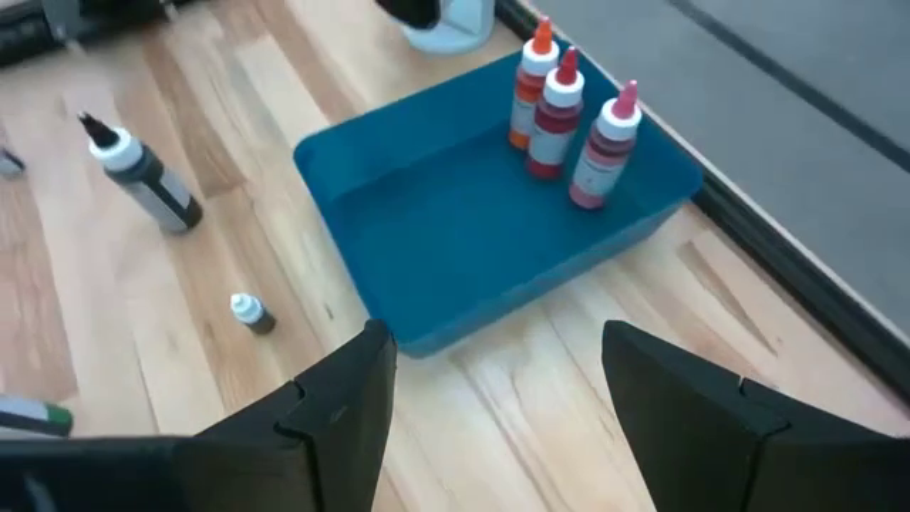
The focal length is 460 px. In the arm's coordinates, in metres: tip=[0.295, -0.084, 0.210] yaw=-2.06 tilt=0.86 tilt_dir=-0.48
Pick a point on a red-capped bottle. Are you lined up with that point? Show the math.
Red-capped bottle: pixel (558, 114)
Spot straight below the gripper: (476, 447)
Gap right in the image ≈ 0.062 m
Gap up in the image ≈ 0.219 m
Image right, in the arm's axes = (cos(yaw), sin(yaw)) = (cos(-2.06), sin(-2.06)) = (-0.470, -0.883)
Image up, in the arm's axes = (-sin(yaw), cos(yaw)) = (0.883, -0.470)
Move = gap right × image right + gap up × image up = 0.062 × (-0.470, -0.883) + 0.219 × (0.883, -0.470) = (0.164, -0.158) m
Goal = tip + move = (0.295, -0.084) + (0.164, -0.158) = (0.459, -0.242) m
Distance to move = √(0.164² + (-0.158)²) = 0.228 m
Lined up (within 0.02 m)? 0.228 ≥ 0.02, so no
